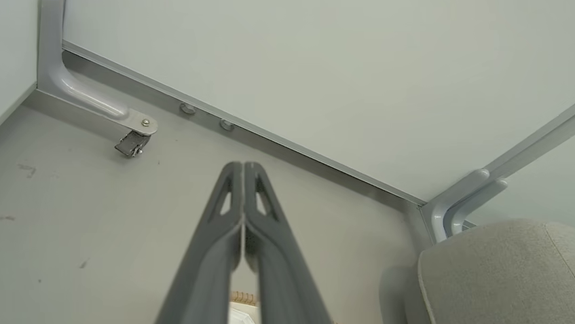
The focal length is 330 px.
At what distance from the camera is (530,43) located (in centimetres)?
61.2

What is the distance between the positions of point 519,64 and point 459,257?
35.8 centimetres

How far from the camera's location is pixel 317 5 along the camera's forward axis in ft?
1.790

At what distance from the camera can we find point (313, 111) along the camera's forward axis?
0.700 meters

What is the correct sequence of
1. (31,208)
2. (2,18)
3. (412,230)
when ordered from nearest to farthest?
(2,18), (31,208), (412,230)

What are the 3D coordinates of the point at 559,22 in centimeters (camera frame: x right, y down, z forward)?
(44.2, -22.9, 58.6)

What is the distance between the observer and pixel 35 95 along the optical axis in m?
0.544

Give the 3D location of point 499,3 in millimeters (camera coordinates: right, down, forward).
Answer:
(334, -251, 561)

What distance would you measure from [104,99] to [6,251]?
27.2 cm

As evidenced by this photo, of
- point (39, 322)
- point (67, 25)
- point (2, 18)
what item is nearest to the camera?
point (2, 18)

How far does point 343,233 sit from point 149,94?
54.5 cm

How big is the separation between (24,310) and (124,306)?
0.410ft

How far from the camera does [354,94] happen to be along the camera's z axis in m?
0.674

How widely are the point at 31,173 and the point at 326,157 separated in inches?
23.37

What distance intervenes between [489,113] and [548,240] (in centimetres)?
27.7

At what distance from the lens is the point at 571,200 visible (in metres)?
0.916

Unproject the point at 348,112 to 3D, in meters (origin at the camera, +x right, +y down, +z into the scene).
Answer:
(0.124, -0.102, 0.703)

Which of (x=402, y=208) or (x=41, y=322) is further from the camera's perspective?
(x=402, y=208)

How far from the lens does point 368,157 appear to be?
797 millimetres

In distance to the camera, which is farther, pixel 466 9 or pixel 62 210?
pixel 466 9

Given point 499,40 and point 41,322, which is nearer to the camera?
point 41,322

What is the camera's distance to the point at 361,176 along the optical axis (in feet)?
2.767

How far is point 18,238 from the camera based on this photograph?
405mm
